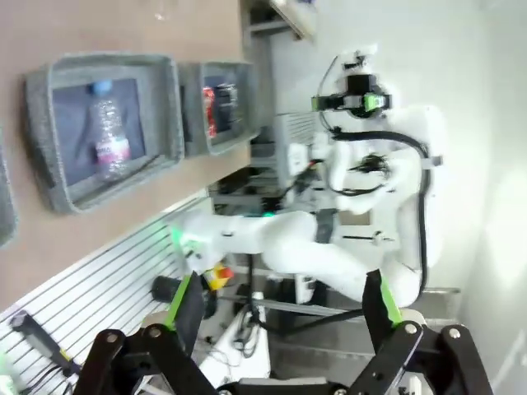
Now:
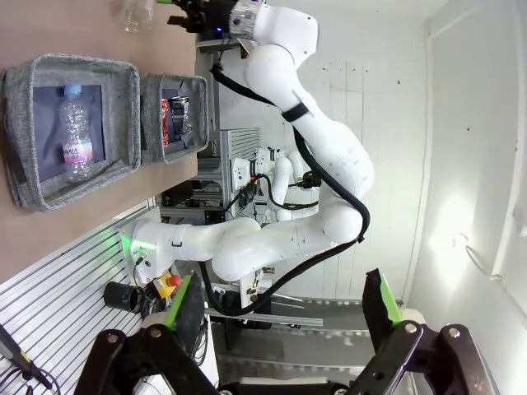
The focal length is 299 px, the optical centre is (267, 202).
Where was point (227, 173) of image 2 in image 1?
[283, 159]
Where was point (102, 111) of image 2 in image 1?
[139, 105]
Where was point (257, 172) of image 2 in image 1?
[314, 157]
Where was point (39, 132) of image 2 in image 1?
[69, 132]
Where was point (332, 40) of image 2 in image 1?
[384, 19]
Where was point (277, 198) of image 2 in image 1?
[334, 184]
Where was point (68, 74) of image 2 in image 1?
[97, 70]
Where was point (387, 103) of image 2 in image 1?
[444, 83]
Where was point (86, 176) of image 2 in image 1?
[122, 174]
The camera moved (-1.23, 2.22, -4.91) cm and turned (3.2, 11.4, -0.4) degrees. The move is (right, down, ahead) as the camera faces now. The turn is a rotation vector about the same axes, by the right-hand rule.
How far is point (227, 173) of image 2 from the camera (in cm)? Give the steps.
In image 1: (283, 159)
Lens distortion: small
Corrected for the turn = (283, 159) rotated by (-3.2, -11.4, 0.4) degrees = (224, 176)
Shift in x = 224 - 227 = -3 px, too small to triangulate
Depth ≈ 194.5 cm
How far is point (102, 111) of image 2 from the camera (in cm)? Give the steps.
In image 1: (139, 105)
Lens distortion: too large to triangulate
Depth ≈ 52.9 cm
